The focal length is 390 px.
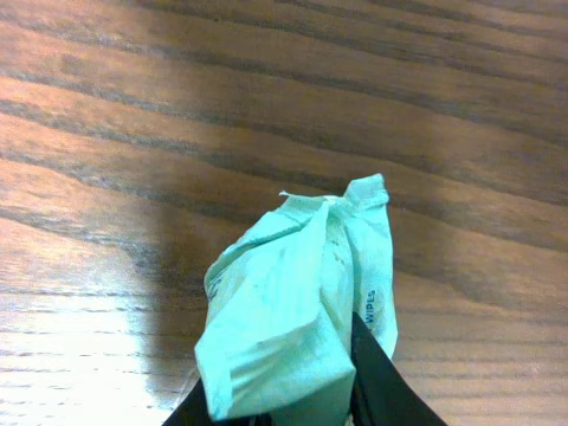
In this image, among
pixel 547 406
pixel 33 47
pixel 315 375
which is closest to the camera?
pixel 315 375

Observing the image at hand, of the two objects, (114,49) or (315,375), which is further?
(114,49)

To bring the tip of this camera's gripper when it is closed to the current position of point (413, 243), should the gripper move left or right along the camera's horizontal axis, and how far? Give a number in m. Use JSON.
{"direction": "right", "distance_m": 0.037}

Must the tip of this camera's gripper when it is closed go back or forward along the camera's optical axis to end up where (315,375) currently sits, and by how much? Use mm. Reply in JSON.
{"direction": "back", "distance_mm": 31}

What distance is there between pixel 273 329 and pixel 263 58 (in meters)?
0.073

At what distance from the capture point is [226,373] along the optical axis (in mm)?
61

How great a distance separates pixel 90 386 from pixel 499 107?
0.140 meters

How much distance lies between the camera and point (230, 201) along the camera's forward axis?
105 mm

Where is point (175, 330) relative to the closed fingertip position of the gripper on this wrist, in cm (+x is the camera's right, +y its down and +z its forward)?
(-3.0, -0.3, 0.9)

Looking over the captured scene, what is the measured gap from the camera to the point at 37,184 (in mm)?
99

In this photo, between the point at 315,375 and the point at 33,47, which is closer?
the point at 315,375

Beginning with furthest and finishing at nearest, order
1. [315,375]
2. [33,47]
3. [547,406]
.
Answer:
[547,406], [33,47], [315,375]

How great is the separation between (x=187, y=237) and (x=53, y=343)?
4.4cm

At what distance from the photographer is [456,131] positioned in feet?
0.366

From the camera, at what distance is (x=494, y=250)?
11.4 cm

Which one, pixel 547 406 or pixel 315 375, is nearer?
pixel 315 375

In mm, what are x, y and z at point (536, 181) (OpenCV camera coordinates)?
(77, -10, 115)

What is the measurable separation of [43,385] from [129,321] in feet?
0.090

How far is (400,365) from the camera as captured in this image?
0.368 feet

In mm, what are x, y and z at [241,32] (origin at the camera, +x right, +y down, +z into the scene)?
(-11, -49, 103)

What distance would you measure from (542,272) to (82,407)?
0.454 feet

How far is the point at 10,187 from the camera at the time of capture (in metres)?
0.098

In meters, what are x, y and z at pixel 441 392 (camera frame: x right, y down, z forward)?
(0.048, 0.054, 0.114)

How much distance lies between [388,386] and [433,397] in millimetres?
65

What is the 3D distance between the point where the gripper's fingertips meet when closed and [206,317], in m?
0.025

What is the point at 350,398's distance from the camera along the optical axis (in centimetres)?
6.0

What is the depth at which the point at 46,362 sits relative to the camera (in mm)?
101
